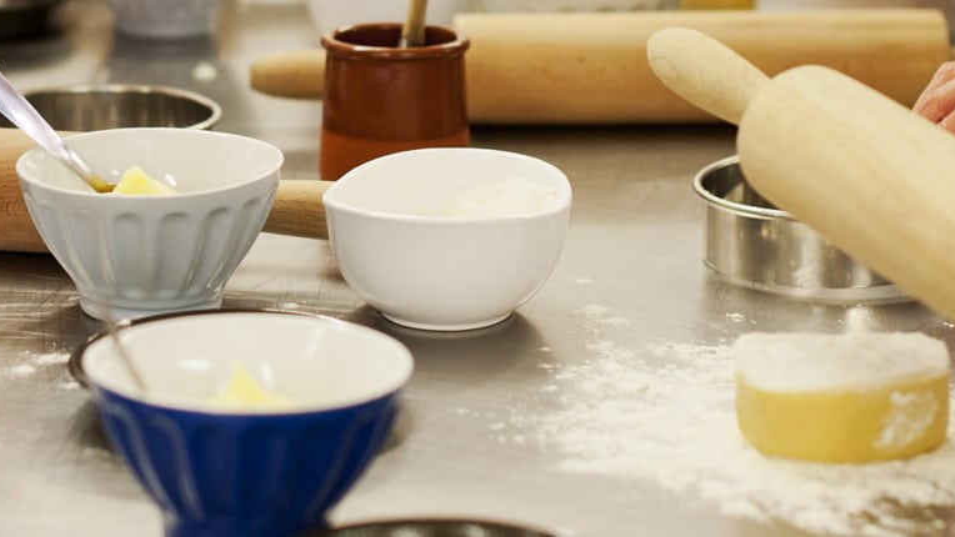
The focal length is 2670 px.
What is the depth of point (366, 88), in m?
1.367
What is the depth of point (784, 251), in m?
1.290
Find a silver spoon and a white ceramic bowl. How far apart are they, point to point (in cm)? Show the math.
Silver spoon: pixel (19, 111), depth ≈ 124.7 cm
White ceramic bowl: pixel (153, 225), depth ≈ 119.2 cm
Gap in the image plane ≈ 8.5 cm
Depth gap = 124.7 - 119.2 = 5.5 cm
Straight-line distance = √(gap in the image plane² + depth gap²) = √(8.5² + 5.5²) = 10.1 cm
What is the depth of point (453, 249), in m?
1.193
